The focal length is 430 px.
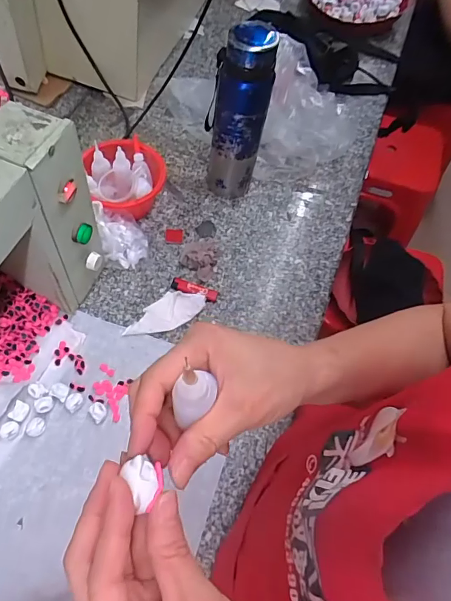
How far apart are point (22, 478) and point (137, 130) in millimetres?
677

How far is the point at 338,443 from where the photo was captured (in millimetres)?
334

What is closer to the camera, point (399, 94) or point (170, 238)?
point (170, 238)

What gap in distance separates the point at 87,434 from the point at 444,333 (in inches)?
17.32

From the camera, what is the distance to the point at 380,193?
1.243m

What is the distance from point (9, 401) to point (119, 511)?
0.412m

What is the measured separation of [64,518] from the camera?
1.670 ft

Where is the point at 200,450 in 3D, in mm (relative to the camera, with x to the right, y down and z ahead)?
(-14, 78, 221)

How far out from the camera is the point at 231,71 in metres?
0.599

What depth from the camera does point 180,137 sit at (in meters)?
0.859

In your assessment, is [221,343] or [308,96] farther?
[308,96]

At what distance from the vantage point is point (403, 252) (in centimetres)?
105.1

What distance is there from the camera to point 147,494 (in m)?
0.206

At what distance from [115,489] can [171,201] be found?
2.121ft

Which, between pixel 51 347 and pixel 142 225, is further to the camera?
pixel 142 225

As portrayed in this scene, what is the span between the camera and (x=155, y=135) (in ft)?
2.804

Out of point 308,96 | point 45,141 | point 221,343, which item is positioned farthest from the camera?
point 308,96

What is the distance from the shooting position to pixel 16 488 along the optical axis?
1.688 feet

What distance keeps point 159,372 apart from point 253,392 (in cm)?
5.3

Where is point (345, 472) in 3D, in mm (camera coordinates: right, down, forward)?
(75, 109, 280)

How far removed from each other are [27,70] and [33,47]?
0.154ft

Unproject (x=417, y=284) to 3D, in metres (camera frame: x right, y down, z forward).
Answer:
(0.419, -0.034, 1.008)

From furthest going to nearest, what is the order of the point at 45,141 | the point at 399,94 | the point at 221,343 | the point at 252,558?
the point at 399,94 > the point at 45,141 > the point at 252,558 > the point at 221,343
